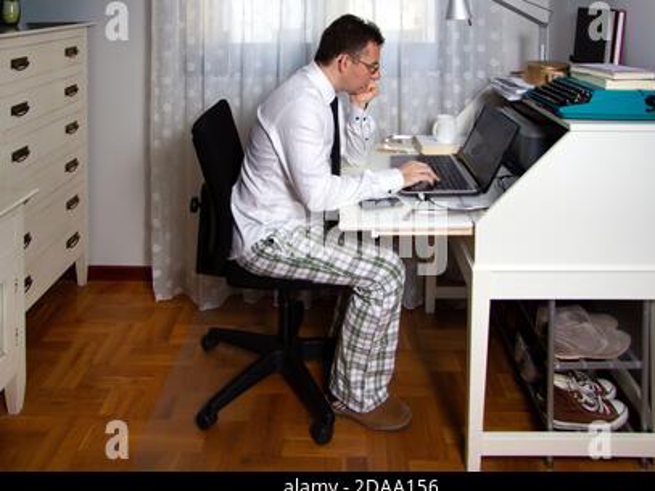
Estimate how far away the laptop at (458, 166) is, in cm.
245.5
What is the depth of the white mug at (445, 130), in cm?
296.1
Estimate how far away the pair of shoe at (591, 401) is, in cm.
226.4
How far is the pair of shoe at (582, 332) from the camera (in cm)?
228.1
